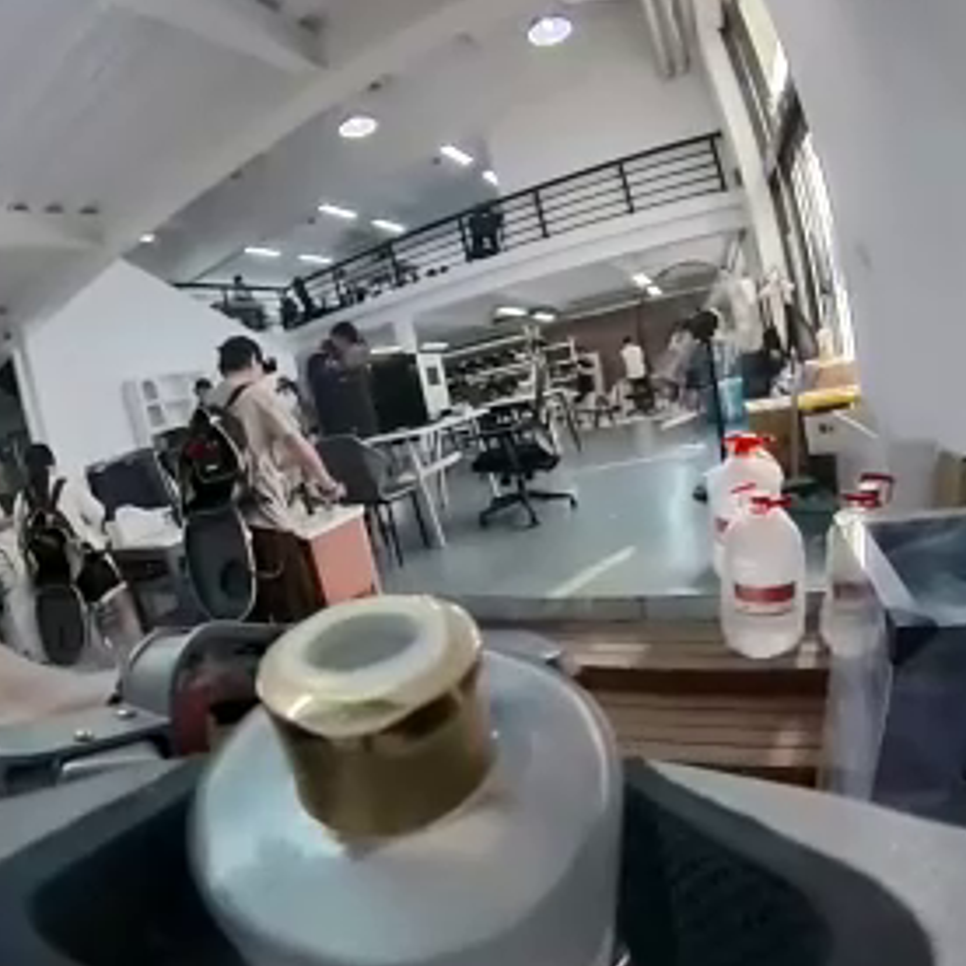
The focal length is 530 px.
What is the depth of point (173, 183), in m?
2.58
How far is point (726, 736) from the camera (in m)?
1.39
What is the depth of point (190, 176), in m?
2.50
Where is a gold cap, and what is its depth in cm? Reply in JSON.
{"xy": [372, 691], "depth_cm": 6.3}
